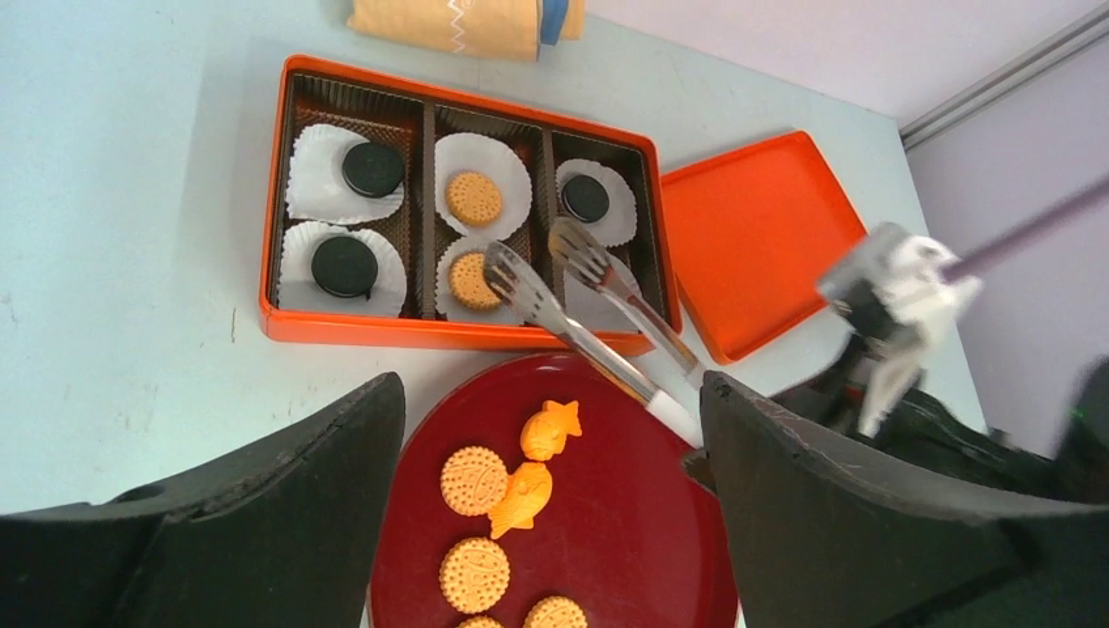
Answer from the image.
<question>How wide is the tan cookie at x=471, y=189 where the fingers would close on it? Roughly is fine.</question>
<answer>It's about 0.05m across.</answer>
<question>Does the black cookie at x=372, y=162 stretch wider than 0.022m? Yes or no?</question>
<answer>Yes.</answer>
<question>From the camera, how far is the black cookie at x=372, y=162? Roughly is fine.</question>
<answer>The black cookie at x=372, y=162 sits about 0.45m away.</answer>
